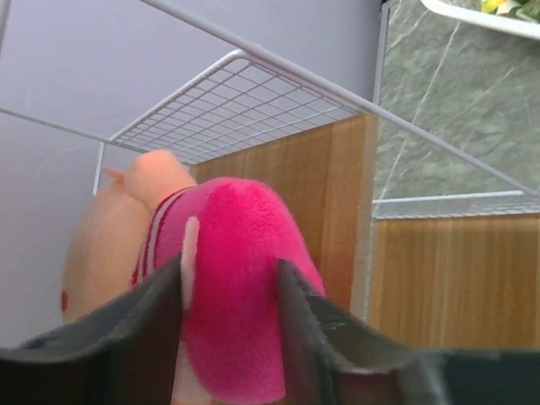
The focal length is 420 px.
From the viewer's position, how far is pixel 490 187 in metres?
0.41

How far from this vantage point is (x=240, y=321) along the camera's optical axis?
0.13m

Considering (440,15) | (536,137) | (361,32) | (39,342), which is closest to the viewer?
(39,342)

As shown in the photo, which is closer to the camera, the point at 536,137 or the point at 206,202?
the point at 206,202

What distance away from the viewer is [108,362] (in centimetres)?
6.5

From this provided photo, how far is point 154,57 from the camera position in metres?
0.40

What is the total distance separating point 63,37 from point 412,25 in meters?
0.40

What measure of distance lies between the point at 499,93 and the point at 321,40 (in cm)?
21.8

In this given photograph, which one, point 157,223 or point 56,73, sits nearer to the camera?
point 157,223

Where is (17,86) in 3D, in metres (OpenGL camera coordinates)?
(-0.199, 0.091, -0.324)

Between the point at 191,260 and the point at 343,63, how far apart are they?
1.558 ft

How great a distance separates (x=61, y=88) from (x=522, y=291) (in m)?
0.42

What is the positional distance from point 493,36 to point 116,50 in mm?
370

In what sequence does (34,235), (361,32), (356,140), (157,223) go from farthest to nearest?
(361,32) → (34,235) → (356,140) → (157,223)

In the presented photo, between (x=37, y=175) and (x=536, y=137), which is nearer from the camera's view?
(x=37, y=175)

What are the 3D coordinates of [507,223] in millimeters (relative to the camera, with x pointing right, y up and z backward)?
(206, -18, -376)

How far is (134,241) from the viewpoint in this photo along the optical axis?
190mm

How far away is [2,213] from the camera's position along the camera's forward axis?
0.28 metres

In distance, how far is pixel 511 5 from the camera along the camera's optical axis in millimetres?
374

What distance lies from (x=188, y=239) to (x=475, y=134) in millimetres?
378

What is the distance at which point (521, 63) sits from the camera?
1.350 ft

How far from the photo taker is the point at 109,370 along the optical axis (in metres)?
0.07

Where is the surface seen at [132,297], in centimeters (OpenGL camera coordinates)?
(-3.4, -2.4, -10.2)
